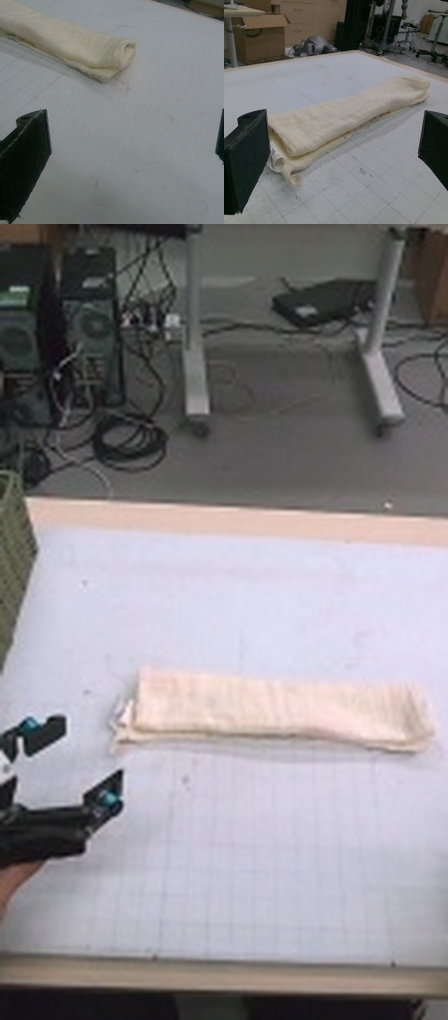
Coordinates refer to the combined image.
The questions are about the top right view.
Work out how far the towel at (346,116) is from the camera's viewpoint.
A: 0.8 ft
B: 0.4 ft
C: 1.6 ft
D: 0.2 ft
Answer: A
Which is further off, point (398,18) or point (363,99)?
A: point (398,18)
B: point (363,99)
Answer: A
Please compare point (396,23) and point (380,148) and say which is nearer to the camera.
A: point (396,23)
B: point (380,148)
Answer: B
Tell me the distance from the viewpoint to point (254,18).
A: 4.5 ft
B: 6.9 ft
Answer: B
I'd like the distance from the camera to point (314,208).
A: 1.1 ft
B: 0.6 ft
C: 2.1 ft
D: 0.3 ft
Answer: B
